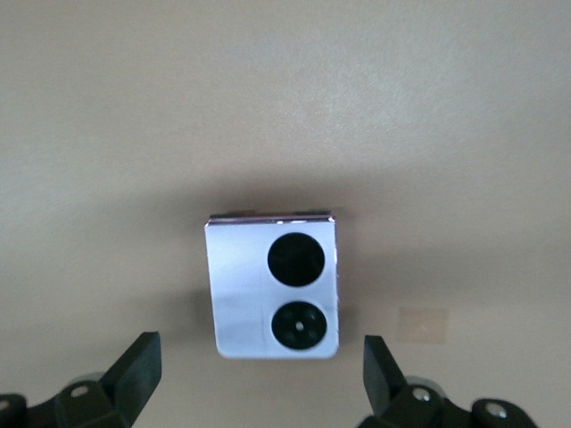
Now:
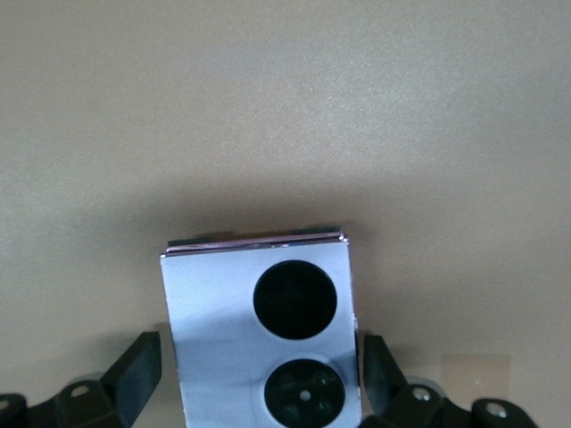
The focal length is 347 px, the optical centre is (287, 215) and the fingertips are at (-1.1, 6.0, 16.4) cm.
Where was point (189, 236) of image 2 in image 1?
[224, 212]
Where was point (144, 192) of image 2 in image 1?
[192, 180]
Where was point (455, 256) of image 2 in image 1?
[415, 237]
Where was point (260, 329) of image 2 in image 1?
[271, 279]
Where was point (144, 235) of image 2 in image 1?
[189, 214]
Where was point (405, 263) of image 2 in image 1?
[377, 240]
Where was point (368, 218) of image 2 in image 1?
[352, 205]
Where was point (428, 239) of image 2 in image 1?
[396, 223]
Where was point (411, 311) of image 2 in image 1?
[379, 274]
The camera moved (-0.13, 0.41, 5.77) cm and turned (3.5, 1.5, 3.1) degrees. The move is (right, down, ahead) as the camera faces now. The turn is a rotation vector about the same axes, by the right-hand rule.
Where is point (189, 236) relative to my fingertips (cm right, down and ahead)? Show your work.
Match in image 1: (224, 212)
Lens distortion: small
With the camera's turn undone = (224, 212) rotated by (-3.5, -1.5, -3.1) degrees = (215, 237)
Shift in x = 215 - 189 = 26 px
Pixels from centre = 215 - 287 = -72 px
Depth = (focal length * move right - pixels from centre * move ahead) / shift = (347 * (-0.13) - (-72) * 5.77) / 26 = (-45.11 - (-415.44)) / 26 = 370.33 / 26 = 14.2 cm
Right of the camera = (x - centre x) * depth / focal length = (189 - 287) * 14.2 / 347 = -4.0 cm
Down from the camera = (y - centre y) * depth / focal length = (236 - 215) * 14.2 / 347 = 0.9 cm
From the fingertips = (right, down, depth) - fingertips = (-4.0, 0.9, 14.2) - (-1.1, 6.0, 16.4) = (-2.9, -5.1, -2.2) cm
Between the fingers? no
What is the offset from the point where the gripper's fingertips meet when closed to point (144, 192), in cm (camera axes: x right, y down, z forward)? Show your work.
Match in image 1: (192, 180)
Lens distortion: small
With the camera's turn undone = (192, 180) rotated by (-3.5, -1.5, -3.1) degrees = (181, 207)
Shift in x = 181 - 144 = 37 px
Pixels from centre = 181 - 287 = -106 px
Depth = (focal length * move right - pixels from centre * move ahead) / shift = (347 * (-0.13) - (-106) * 5.77) / 37 = (-45.11 - (-611.62)) / 37 = 566.51 / 37 = 15.3 cm
Right of the camera = (x - centre x) * depth / focal length = (144 - 287) * 15.3 / 347 = -6.3 cm
Down from the camera = (y - centre y) * depth / focal length = (192 - 215) * 15.3 / 347 = -1.0 cm
From the fingertips = (right, down, depth) - fingertips = (-6.3, -1.0, 15.3) - (-1.1, 6.0, 16.4) = (-5.2, -7.0, -1.1) cm
Between the fingers? no
